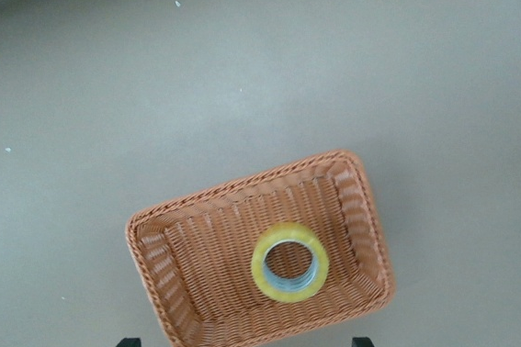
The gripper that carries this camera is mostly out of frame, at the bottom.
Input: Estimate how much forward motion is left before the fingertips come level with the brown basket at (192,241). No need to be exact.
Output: About 15 inches
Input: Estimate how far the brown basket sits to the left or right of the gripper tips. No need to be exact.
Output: 4 inches to the left
